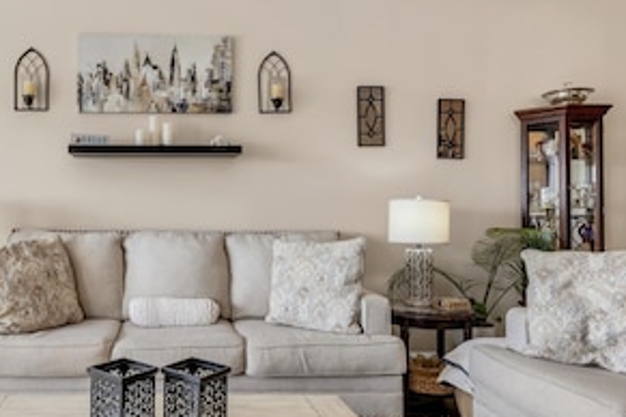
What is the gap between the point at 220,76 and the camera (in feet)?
12.0

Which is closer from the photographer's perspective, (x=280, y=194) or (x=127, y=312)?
(x=127, y=312)

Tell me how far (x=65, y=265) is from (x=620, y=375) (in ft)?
8.14

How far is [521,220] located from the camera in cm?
422

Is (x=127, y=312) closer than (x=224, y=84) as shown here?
Yes

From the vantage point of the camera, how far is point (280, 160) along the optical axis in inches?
150

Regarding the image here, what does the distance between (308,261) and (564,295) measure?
1108 millimetres

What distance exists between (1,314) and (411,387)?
7.50ft

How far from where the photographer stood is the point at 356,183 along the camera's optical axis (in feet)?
12.9

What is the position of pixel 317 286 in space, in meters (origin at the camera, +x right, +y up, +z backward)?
(-0.01, -0.39, -3.07)

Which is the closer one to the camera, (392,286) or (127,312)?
(127,312)

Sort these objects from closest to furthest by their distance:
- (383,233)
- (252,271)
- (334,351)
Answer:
(334,351)
(252,271)
(383,233)

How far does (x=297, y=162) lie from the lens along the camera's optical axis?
151 inches

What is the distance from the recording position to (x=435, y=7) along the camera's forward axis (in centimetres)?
410

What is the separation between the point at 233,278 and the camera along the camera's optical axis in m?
3.35

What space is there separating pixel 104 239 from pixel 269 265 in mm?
950

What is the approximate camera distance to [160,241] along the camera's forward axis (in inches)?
128

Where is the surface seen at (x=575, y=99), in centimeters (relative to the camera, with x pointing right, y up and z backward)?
(152, 67, -406)

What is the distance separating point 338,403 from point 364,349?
2.96ft

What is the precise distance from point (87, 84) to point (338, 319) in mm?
2030

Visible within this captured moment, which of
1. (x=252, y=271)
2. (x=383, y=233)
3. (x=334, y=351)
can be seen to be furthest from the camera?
(x=383, y=233)

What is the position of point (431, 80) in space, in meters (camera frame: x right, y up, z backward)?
(0.71, 0.83, -4.07)

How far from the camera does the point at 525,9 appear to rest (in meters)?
4.30
